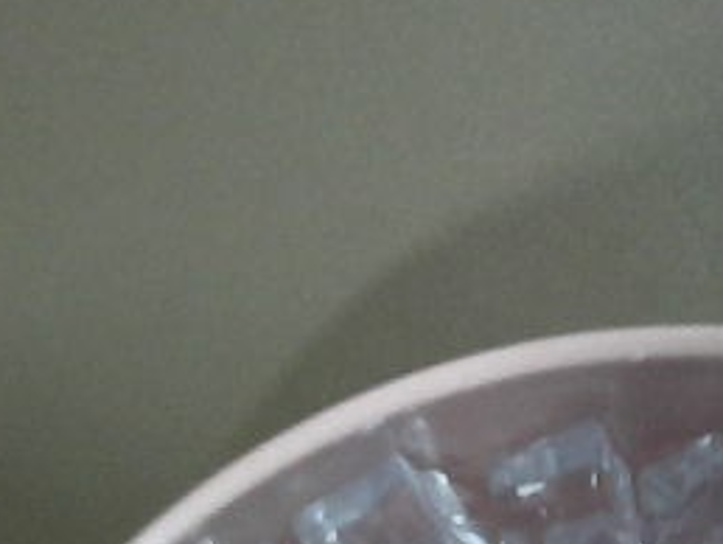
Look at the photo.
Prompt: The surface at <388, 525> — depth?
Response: Approximately 0.192 m.

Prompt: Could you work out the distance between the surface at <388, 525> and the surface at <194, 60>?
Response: 0.103 m

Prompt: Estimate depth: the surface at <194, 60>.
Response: The camera is 0.250 m from the surface at <194, 60>.

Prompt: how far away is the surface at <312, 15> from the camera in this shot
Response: It's 0.249 m away.

